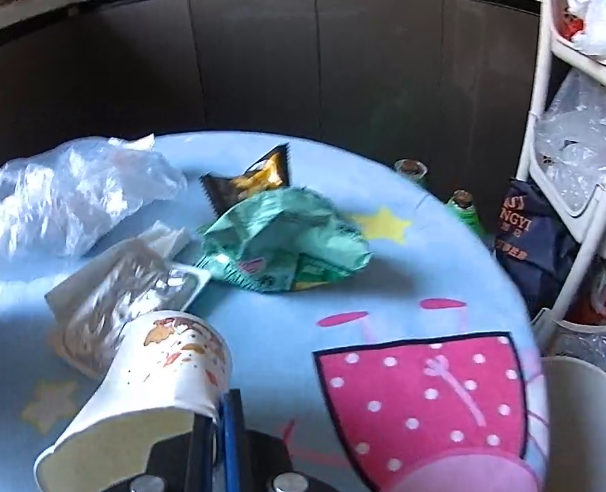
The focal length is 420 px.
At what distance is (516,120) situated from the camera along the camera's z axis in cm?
100.9

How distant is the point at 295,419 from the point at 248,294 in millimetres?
95

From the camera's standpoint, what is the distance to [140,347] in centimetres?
14.5

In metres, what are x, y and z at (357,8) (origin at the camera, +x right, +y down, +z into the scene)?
(0.155, -0.566, 0.879)

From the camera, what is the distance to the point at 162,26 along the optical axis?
914 millimetres

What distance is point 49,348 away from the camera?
0.226 meters

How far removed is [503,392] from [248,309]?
16.3 centimetres

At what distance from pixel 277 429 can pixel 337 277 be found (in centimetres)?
10.0

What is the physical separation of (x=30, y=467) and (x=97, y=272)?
0.136 meters

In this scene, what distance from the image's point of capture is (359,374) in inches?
8.62

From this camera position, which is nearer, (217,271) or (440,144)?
(217,271)

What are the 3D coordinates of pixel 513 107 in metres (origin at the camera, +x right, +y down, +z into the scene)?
(0.582, -0.382, 0.989)

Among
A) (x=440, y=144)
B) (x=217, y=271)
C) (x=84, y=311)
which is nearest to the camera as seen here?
(x=84, y=311)

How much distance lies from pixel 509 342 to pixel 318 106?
910 mm

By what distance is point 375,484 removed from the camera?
16.9 centimetres

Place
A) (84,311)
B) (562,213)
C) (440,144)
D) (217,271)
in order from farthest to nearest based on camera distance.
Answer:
(440,144), (562,213), (217,271), (84,311)

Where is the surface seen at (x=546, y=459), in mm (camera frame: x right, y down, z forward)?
(138, 105, 175)

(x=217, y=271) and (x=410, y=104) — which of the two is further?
(x=410, y=104)

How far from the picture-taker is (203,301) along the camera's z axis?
261mm

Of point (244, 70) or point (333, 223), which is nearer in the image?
point (333, 223)

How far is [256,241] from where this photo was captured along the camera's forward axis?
23.5 cm

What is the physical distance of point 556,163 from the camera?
74.5 centimetres

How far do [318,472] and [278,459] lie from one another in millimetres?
108
